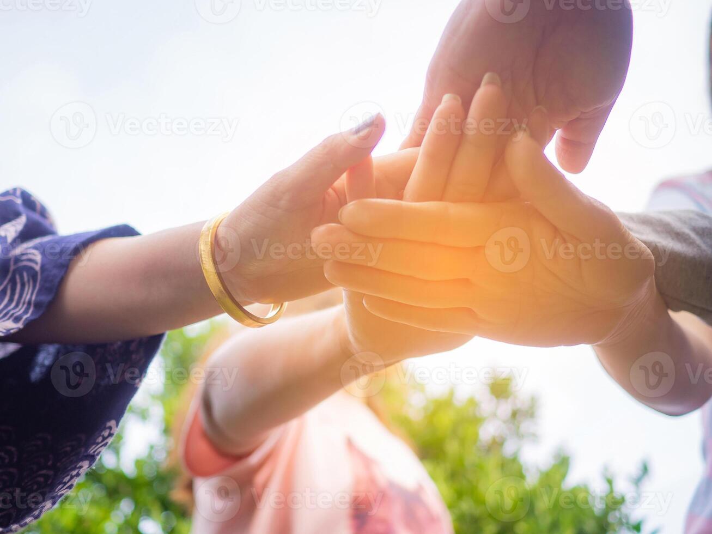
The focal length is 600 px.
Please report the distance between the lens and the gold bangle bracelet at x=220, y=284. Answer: That's 310 mm.
